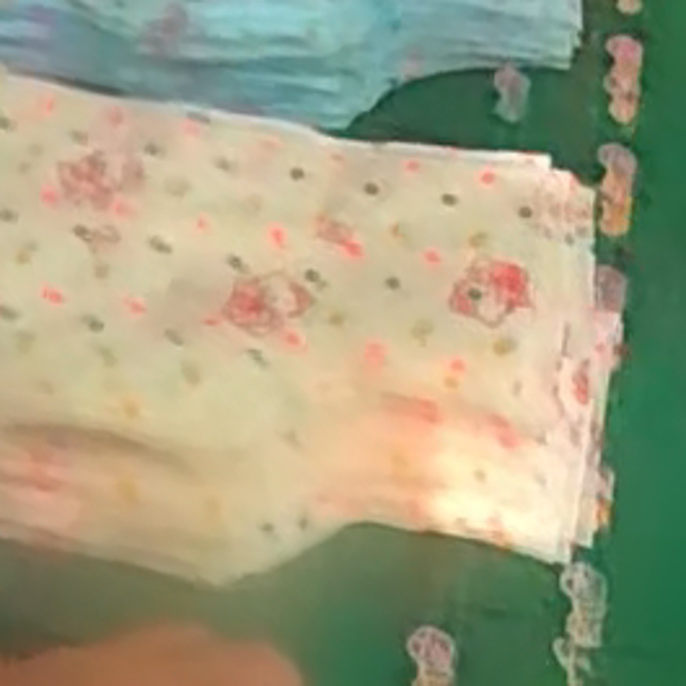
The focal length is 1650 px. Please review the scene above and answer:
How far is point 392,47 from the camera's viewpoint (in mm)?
753

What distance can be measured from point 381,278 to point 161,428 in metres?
0.10

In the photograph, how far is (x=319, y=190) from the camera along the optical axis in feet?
2.03

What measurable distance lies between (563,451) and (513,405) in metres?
0.03

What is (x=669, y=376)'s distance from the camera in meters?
0.70

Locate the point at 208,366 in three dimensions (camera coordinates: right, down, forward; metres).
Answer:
(-0.045, 0.008, 0.548)

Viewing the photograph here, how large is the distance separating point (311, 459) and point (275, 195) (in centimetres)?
10.9

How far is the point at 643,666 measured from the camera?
0.58 m

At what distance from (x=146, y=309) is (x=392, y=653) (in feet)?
0.48

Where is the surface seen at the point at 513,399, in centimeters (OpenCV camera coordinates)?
(5.9, 2.0, 57.0)

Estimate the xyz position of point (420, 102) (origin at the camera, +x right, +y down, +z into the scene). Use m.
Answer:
(0.035, -0.110, 0.762)

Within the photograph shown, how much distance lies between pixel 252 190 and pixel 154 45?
119 millimetres

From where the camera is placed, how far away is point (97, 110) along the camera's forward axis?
63.7 cm

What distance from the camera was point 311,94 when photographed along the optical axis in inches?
28.38

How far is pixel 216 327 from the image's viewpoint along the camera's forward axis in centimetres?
56.8

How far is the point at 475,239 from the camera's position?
0.61 meters

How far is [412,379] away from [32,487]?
13.4cm

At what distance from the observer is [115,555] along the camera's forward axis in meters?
0.56
